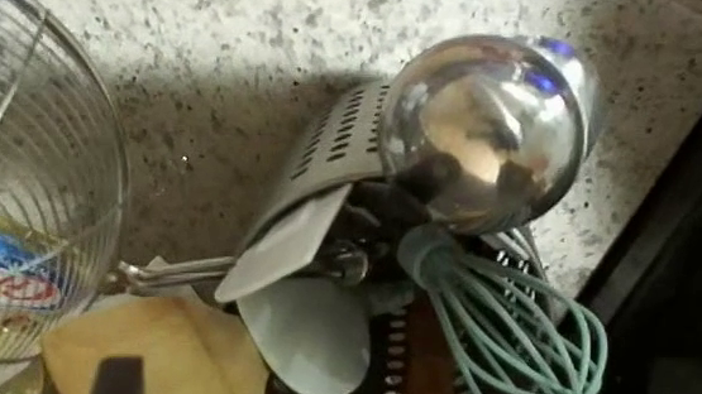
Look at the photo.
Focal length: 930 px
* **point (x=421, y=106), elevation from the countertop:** 8.3 inches
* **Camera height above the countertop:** 19.2 inches
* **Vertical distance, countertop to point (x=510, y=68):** 8.5 inches
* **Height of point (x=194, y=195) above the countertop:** 0.0 inches
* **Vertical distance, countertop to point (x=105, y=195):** 9.8 inches
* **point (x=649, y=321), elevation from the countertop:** 1.6 inches
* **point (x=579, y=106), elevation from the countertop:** 8.4 inches
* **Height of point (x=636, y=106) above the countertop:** 0.0 inches
